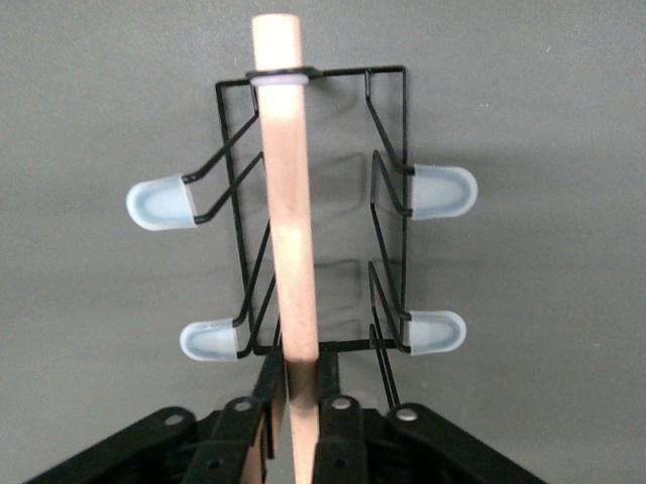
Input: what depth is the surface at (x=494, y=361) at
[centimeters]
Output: Approx. 36.2 centimetres
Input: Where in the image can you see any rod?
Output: (x=287, y=221)
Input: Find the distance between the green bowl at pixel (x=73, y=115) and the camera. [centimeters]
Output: This photo doesn't show any green bowl.
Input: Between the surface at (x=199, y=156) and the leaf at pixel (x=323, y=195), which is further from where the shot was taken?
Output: I can't see the leaf here.
